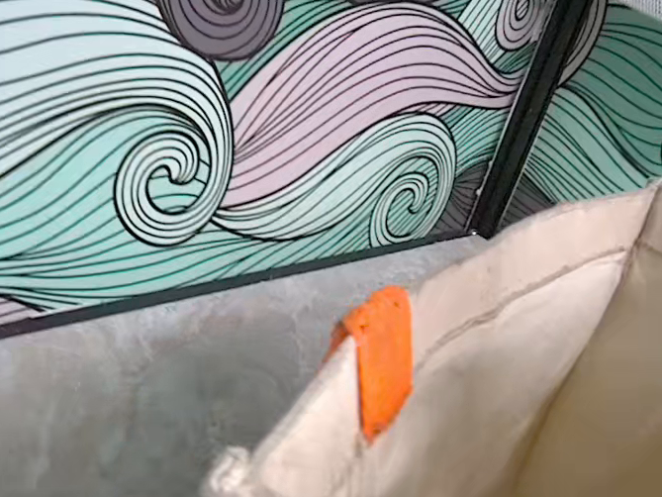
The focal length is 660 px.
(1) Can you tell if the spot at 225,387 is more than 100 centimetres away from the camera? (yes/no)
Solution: no
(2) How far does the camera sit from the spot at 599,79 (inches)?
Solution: 32 inches
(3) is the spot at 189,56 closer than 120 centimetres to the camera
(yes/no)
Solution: yes
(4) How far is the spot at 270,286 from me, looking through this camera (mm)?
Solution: 639 millimetres
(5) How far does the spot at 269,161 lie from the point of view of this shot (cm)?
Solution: 66 centimetres
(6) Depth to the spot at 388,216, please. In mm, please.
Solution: 814 millimetres
